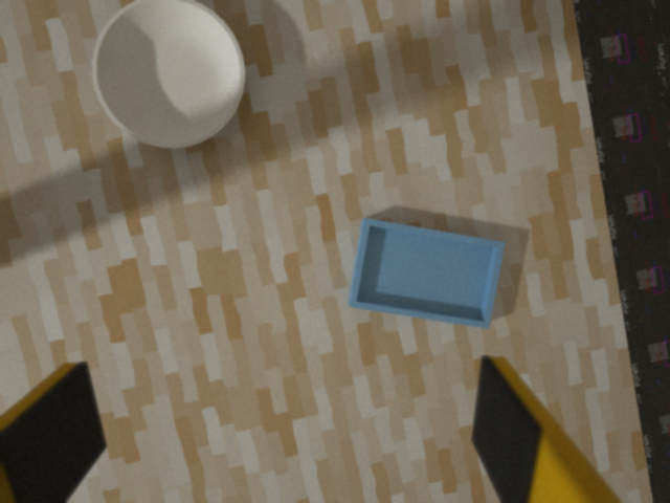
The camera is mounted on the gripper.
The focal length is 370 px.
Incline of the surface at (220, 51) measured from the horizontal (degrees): 39
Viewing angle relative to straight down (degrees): 5
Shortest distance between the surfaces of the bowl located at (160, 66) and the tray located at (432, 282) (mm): 113
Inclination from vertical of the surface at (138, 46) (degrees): 56
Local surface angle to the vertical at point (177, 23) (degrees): 49
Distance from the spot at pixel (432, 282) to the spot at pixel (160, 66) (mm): 251
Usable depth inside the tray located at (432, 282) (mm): 8
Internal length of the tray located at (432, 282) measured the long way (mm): 97
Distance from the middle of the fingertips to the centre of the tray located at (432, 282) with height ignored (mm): 90
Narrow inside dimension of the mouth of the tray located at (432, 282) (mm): 56
